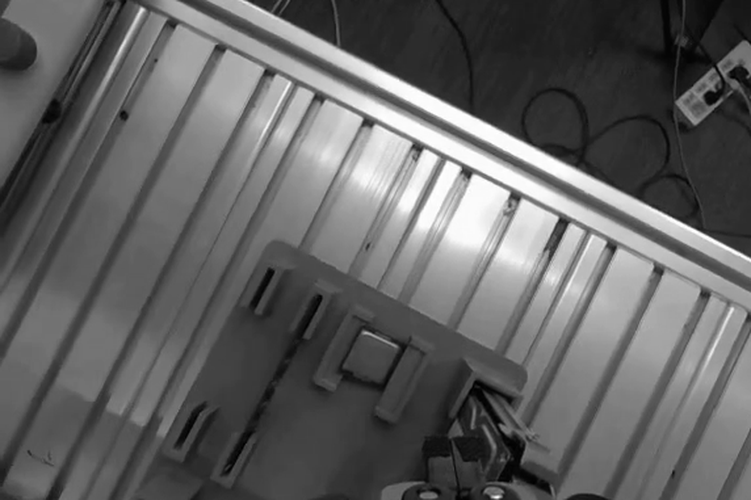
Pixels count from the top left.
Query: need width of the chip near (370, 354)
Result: 3.1 cm.
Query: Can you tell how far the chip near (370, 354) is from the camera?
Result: 35.8 cm.
